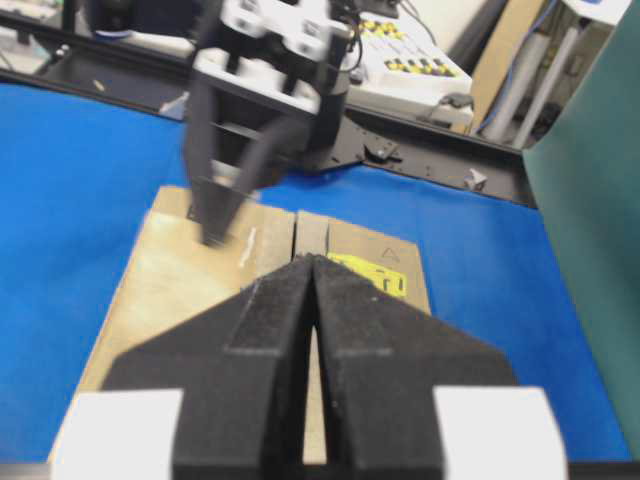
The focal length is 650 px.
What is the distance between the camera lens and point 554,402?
0.574 m

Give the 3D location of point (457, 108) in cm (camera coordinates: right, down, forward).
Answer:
(26.6, -26.4, 122.2)

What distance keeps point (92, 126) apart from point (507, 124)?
2554 millimetres

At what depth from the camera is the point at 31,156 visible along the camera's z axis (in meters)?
0.657

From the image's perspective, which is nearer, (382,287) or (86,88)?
(382,287)

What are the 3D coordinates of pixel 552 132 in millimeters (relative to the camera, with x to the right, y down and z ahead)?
(331, -163, 908)

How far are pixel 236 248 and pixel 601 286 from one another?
41.7 cm

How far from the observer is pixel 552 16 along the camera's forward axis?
9.017 feet

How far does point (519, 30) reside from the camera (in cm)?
272.1

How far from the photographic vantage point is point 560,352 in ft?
2.074

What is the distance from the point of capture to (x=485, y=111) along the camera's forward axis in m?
2.923

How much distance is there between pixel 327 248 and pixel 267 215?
0.168ft

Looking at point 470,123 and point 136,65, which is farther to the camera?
point 470,123

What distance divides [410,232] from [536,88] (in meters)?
2.627

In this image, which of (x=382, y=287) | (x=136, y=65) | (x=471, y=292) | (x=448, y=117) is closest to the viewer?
(x=382, y=287)

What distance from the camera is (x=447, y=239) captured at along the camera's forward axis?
741 mm

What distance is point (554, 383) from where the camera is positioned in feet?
1.948

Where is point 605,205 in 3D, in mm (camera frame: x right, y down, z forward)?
(321, -48, 719)

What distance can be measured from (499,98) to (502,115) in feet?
0.254

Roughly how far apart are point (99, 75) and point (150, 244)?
1.706 feet

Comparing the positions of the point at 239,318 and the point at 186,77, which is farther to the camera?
the point at 186,77

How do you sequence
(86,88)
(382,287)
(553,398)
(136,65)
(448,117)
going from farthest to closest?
(448,117) > (136,65) > (86,88) > (553,398) > (382,287)

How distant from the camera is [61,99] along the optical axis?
760mm
